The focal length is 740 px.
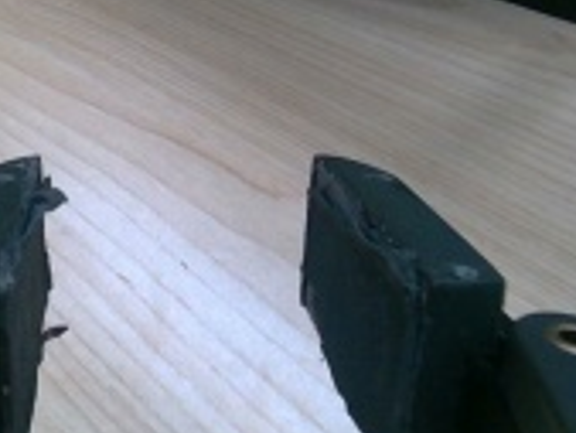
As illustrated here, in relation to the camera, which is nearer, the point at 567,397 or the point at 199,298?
the point at 567,397

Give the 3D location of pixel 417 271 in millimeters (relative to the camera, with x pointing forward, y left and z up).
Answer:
(79, -12, -5)

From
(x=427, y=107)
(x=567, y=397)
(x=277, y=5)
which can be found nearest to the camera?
(x=567, y=397)

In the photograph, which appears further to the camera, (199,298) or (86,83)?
(86,83)

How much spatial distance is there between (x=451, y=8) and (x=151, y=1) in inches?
4.01

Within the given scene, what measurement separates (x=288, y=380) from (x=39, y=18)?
0.533ft

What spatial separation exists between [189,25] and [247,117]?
4.7 cm

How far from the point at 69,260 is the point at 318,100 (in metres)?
0.092

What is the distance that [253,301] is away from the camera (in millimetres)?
203

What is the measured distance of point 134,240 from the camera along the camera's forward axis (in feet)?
0.699

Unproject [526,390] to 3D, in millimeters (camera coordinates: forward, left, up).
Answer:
(72, -20, -15)

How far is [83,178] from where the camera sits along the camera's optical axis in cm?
22.4

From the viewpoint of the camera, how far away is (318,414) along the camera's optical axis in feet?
0.617

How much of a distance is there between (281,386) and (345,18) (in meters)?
0.128

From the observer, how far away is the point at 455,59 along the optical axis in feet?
0.804

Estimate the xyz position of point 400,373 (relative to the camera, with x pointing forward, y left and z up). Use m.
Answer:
(0.081, -0.011, -0.016)

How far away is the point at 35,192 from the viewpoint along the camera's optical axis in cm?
9.0

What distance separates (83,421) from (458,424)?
0.420ft

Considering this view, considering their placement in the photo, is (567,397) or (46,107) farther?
(46,107)

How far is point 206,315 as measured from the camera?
20.1 centimetres

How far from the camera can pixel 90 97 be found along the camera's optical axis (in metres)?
0.242

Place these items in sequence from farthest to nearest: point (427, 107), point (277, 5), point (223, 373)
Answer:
point (277, 5), point (427, 107), point (223, 373)

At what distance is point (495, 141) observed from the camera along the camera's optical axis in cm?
22.8
